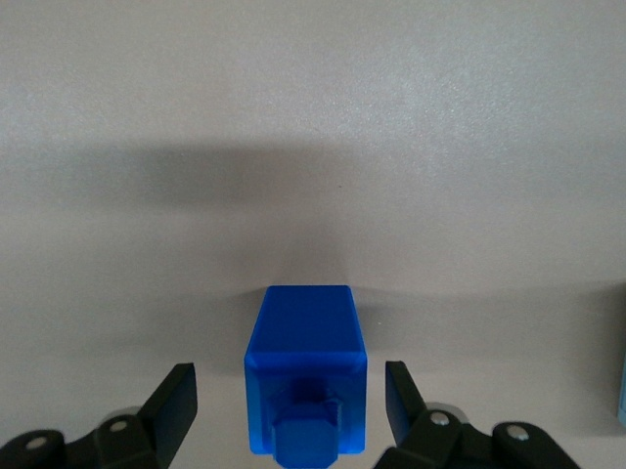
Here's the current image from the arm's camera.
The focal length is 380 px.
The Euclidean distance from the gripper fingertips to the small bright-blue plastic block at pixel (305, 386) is 0.6 in.
